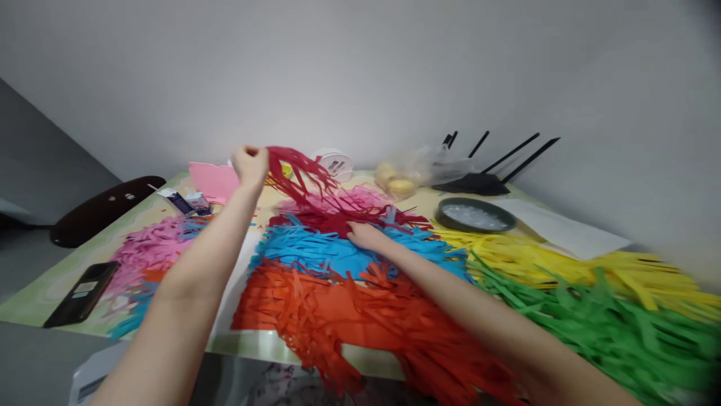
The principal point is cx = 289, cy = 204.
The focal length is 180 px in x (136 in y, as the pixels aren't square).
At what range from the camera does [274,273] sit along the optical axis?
406 mm

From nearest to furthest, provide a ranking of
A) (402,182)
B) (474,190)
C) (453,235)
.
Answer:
(453,235) < (402,182) < (474,190)

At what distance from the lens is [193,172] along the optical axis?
64.5cm

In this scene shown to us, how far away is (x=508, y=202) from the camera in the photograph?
62.8cm

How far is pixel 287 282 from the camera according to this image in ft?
1.277

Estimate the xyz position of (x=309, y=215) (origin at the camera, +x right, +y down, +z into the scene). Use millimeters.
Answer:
(60, 44, 548)

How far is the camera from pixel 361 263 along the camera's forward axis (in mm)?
428

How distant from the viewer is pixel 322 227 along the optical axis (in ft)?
1.708

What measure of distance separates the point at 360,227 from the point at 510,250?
0.336 metres

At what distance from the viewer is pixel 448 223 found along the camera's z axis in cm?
50.0

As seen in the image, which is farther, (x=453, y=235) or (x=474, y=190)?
(x=474, y=190)

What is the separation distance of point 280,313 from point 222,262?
21.0cm

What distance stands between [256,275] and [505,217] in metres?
0.688

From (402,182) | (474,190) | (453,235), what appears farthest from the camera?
(474,190)

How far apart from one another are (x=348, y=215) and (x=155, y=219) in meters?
0.674

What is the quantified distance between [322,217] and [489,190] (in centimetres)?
66.9

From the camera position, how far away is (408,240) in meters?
0.436

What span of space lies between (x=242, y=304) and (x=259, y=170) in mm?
365

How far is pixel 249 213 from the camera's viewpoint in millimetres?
291

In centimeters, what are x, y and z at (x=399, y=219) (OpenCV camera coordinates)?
(32.2, 5.9, 52.4)

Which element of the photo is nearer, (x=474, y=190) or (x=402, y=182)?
(x=402, y=182)

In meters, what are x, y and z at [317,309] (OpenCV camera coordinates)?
(0.054, 0.271, 0.348)
